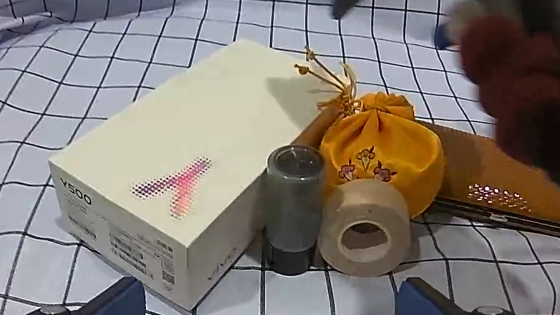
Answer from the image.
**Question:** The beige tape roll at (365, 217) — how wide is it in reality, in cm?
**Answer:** 4.7 cm

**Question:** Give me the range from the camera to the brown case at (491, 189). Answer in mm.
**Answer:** 298 mm

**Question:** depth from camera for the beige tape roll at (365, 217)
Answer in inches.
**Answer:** 9.3 in

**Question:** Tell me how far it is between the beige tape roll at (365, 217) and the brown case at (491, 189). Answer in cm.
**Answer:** 12.1 cm

